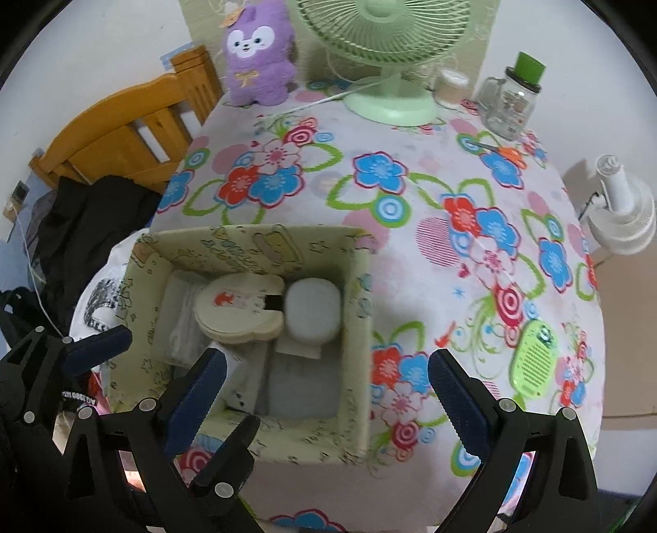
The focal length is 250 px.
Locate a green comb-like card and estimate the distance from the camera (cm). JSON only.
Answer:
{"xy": [534, 357], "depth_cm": 20.5}

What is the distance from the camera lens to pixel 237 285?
0.209 m

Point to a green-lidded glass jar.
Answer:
(513, 103)

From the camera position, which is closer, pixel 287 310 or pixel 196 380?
pixel 196 380

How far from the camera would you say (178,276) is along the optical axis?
8.68 inches

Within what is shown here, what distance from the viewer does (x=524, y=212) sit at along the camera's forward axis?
0.913ft

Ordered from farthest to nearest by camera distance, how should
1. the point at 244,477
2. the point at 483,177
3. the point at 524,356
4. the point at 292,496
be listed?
1. the point at 483,177
2. the point at 524,356
3. the point at 292,496
4. the point at 244,477

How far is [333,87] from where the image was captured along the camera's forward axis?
0.396 m

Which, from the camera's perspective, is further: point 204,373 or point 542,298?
point 542,298

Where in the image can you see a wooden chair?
(123, 131)

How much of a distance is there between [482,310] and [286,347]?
0.207 m

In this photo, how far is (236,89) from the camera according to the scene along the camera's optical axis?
345 millimetres

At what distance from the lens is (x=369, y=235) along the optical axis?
166 mm

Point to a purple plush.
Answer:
[258, 53]

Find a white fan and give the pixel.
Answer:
[620,213]

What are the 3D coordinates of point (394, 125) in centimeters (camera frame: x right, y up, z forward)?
(11.0, 25.2, 34.2)

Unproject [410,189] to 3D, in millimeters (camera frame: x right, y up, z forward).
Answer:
(107, 115, 293)

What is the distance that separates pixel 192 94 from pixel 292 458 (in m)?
0.632

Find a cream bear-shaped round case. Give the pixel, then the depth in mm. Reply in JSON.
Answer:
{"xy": [241, 308], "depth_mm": 190}

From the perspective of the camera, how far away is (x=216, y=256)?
19.7 cm

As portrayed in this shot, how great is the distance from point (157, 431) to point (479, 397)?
0.107m

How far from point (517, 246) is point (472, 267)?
0.292 feet

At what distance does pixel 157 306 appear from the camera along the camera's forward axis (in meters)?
0.199
